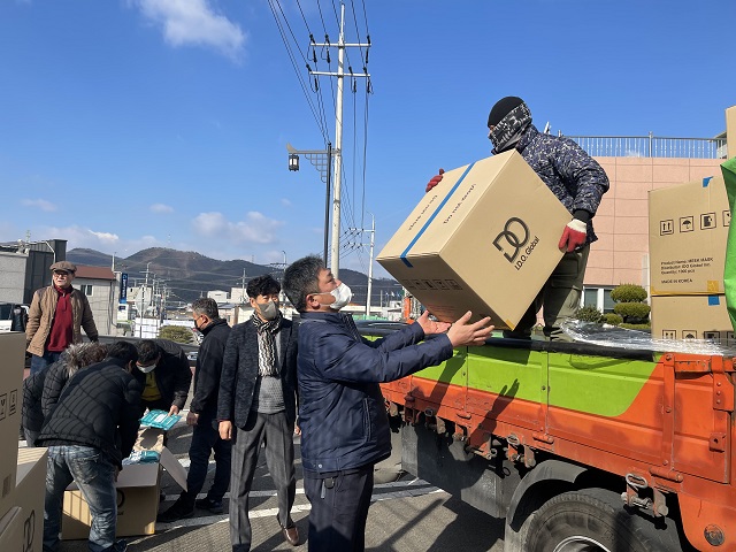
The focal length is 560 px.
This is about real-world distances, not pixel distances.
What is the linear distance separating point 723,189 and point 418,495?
3684 millimetres

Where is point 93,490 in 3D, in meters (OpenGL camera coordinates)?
(-1.72, -1.34, -3.54)

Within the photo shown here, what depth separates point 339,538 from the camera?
2.58 m

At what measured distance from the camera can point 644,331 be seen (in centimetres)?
341

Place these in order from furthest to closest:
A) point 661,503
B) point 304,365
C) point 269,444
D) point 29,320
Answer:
point 29,320 > point 269,444 > point 304,365 > point 661,503

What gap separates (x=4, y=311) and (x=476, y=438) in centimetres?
2600

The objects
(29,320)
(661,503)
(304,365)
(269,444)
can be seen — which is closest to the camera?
(661,503)

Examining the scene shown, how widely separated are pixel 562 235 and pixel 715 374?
1048mm

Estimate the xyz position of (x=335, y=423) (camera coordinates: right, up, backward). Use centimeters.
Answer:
(-15, -68, -261)

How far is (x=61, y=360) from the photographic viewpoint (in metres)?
3.96

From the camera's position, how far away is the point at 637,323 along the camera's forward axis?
14.1 meters

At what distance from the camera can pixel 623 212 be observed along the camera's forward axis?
2317 cm

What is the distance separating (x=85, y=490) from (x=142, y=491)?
78 centimetres

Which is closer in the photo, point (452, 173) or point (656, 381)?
point (656, 381)

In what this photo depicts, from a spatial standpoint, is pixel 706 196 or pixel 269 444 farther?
pixel 269 444

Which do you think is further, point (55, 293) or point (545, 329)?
point (55, 293)

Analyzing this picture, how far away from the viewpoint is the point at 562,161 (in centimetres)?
322

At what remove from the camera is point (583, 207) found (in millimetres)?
2885

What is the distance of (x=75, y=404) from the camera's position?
3.52 m

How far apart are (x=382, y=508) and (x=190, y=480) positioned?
64.1 inches

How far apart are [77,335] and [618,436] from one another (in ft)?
19.3

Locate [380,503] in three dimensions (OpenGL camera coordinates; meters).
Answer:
(0.11, -2.01, -5.01)

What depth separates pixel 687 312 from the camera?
301 cm
